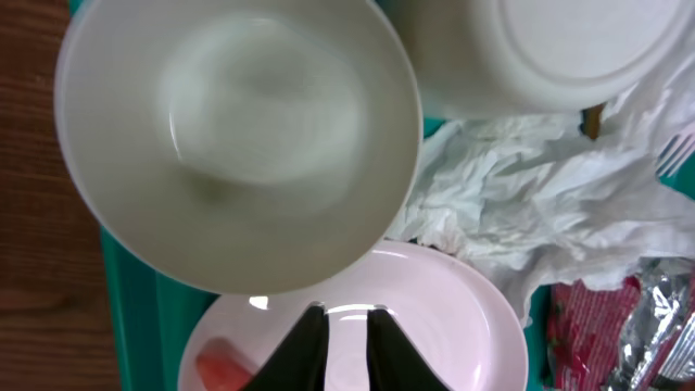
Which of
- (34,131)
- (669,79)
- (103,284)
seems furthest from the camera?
(103,284)

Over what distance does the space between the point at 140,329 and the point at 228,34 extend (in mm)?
152

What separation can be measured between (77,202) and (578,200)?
0.728 ft

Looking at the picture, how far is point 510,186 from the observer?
0.141 metres

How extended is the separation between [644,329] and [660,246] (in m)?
0.054

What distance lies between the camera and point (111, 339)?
0.638ft

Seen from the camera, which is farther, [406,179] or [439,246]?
[439,246]

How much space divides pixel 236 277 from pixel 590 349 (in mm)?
166

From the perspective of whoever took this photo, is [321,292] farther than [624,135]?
Yes

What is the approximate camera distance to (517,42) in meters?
0.082

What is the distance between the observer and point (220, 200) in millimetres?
158

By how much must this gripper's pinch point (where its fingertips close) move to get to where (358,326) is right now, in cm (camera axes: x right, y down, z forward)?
(0.7, 3.9, 10.1)

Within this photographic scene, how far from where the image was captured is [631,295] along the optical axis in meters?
0.145

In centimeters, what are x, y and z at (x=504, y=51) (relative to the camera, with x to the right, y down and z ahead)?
(3.7, -3.4, 8.3)

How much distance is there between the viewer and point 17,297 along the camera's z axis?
182mm

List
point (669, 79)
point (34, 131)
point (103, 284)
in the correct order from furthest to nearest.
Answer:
point (103, 284) → point (34, 131) → point (669, 79)

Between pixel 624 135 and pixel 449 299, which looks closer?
pixel 624 135

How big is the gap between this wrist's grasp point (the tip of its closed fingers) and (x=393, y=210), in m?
0.052

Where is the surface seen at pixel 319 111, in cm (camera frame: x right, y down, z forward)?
(-1.3, -3.8, 15.5)

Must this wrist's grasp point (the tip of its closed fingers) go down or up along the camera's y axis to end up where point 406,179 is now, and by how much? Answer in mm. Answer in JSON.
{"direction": "up", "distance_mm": 40}

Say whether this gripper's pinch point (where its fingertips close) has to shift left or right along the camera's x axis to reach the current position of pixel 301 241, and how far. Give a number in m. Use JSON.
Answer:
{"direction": "left", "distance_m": 0.019}

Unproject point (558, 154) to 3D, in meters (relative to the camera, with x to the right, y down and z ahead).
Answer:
(0.079, -0.016, 0.131)

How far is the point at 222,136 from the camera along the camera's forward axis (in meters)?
0.155

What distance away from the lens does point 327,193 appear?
16.2 centimetres

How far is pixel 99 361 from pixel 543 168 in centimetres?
24.8

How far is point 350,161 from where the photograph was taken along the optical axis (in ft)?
0.521

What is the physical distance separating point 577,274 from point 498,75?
0.096m
